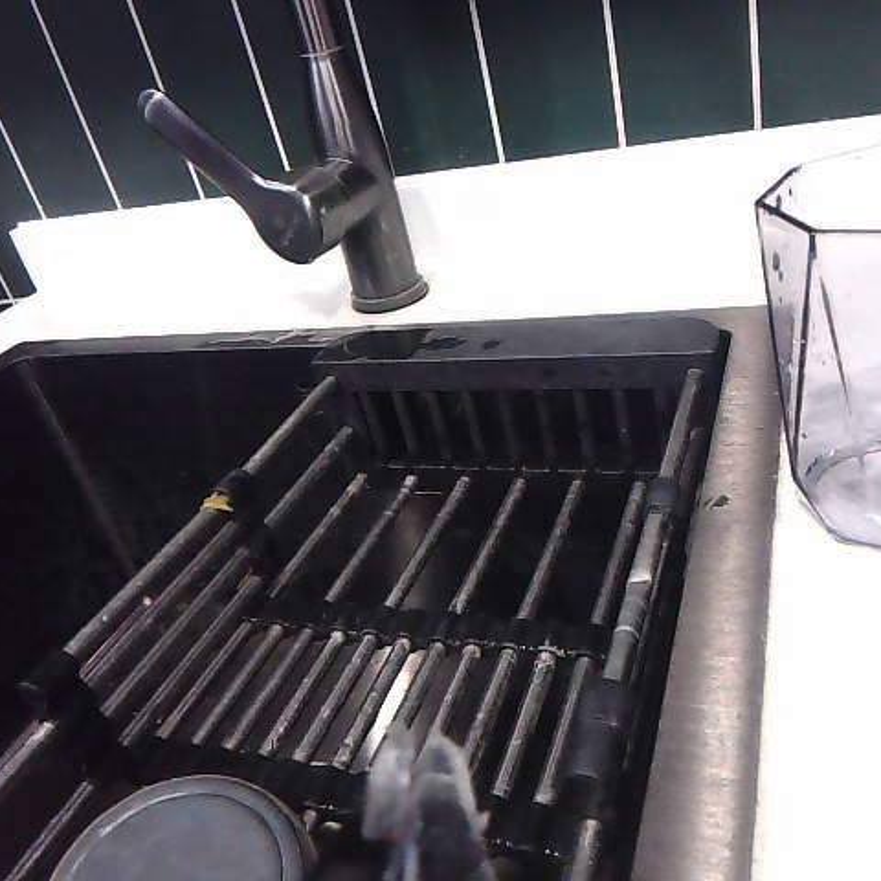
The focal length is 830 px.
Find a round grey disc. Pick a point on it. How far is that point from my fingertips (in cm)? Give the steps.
Where the fingertips would meet: pixel (417, 762), depth ≈ 9.6 cm
Round grey disc: pixel (188, 826), depth ≈ 27.3 cm
Ahead = object depth - fingertip depth = 27.3 - 9.6 = 17.7 cm
Right of the fingertips ≈ -9.1 cm
Down from the fingertips ≈ 8.9 cm
Straight-line distance = √(ahead² + right² + down²) = √(17.7² + (-9.1)² + 8.9²) = 21.8 cm
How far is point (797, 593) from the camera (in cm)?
24.5
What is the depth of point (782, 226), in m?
0.218
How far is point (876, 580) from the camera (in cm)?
24.4
